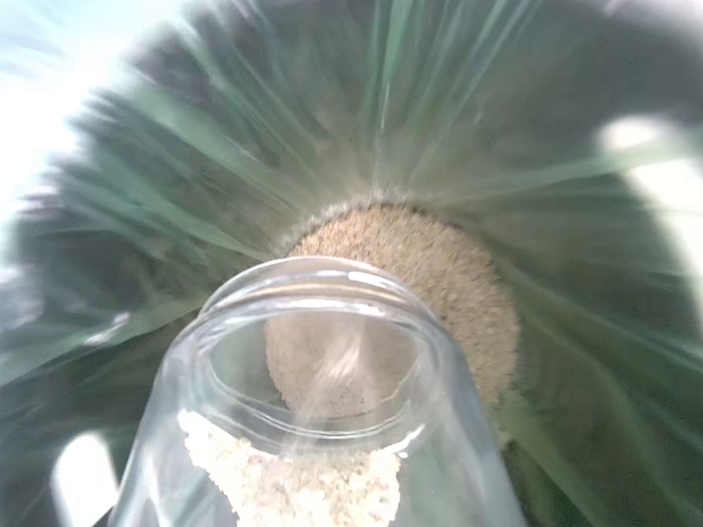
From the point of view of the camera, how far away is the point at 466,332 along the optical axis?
0.280 metres

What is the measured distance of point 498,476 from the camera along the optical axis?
0.257ft

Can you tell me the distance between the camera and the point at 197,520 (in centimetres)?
5.9

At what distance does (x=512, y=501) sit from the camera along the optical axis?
0.075 m

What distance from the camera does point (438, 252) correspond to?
0.279 m

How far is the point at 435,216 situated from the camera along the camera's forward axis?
277 millimetres
